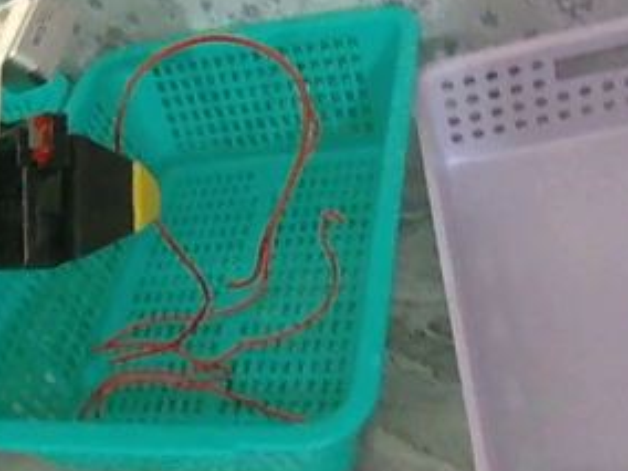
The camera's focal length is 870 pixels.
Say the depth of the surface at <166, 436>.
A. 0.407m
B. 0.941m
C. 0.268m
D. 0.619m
A.
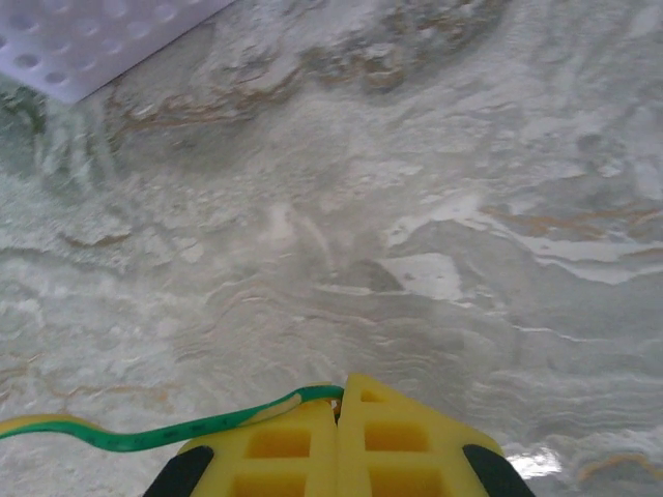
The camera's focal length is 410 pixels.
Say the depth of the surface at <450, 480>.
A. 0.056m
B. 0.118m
A.
